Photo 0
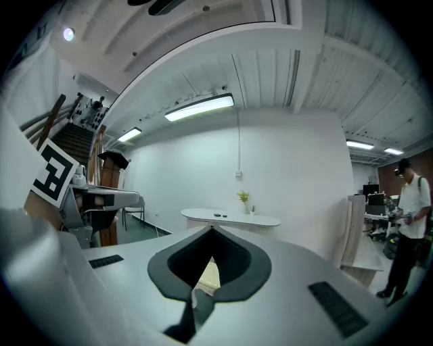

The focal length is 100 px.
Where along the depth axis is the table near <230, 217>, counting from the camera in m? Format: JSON {"estimate_m": 0.99}
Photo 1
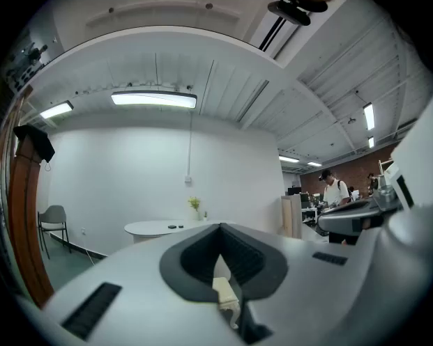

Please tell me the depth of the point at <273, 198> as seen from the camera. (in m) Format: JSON {"estimate_m": 1.61}
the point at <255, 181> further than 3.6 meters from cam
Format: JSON {"estimate": false}
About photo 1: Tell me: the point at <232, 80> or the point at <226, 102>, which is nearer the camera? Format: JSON {"estimate": "point at <232, 80>"}
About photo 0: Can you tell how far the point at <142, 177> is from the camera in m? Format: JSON {"estimate_m": 2.16}
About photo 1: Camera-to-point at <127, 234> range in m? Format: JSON {"estimate_m": 0.95}
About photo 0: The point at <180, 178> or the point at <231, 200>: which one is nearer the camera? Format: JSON {"estimate": "point at <231, 200>"}
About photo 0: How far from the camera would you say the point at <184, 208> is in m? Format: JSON {"estimate_m": 1.60}
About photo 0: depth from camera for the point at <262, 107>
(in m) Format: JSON {"estimate_m": 1.37}
